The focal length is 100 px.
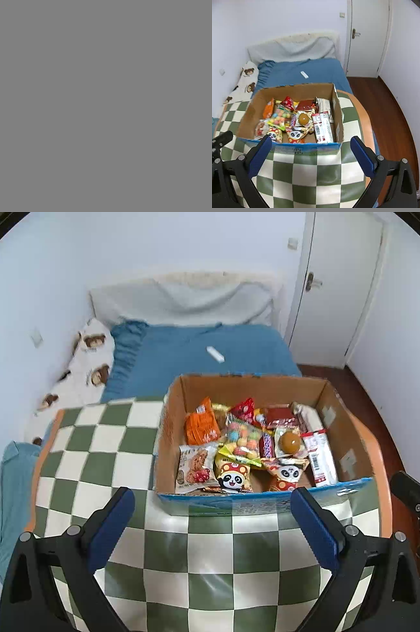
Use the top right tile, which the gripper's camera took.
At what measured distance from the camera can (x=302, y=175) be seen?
0.241m

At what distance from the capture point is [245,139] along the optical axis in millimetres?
221

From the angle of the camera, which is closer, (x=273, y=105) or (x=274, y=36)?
(x=273, y=105)

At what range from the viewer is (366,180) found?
21.8 centimetres

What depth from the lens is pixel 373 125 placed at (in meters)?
1.165

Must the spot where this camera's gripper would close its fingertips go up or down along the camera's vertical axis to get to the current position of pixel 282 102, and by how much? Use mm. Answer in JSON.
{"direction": "up", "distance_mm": 48}

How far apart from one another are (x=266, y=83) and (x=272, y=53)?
57.4 cm

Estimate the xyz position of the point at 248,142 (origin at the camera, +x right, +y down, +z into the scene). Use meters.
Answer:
(-0.214, 0.121, 0.242)

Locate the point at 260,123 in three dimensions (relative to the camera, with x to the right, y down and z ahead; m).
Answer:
(-0.205, 0.072, 0.326)

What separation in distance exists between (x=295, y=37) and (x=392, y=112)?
1.899 m

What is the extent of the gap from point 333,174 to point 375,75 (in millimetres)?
2203

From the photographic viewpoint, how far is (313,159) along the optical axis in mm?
272

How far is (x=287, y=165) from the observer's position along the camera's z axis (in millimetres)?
260

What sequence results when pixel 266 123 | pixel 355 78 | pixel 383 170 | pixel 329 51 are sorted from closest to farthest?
pixel 383 170 < pixel 266 123 < pixel 329 51 < pixel 355 78

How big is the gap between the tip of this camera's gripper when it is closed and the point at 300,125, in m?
0.191

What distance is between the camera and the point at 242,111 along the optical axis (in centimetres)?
41.7

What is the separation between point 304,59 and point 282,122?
4.356 ft

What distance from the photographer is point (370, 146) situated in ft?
0.904

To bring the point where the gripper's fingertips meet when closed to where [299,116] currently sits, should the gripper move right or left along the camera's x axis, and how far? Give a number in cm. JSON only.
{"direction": "left", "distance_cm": 4.7}

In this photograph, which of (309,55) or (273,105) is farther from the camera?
(309,55)

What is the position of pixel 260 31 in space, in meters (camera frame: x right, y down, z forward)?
(-0.800, -1.110, 1.014)

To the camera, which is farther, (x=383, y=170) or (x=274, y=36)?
(x=274, y=36)

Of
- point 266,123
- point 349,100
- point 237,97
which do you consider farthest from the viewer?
point 237,97

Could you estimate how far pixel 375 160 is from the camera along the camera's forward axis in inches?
2.42

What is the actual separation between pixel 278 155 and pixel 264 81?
1.114 metres

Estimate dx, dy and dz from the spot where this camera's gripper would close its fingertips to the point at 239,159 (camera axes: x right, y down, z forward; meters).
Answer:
(-0.058, 0.004, -0.073)

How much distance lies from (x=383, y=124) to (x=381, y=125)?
0.179ft
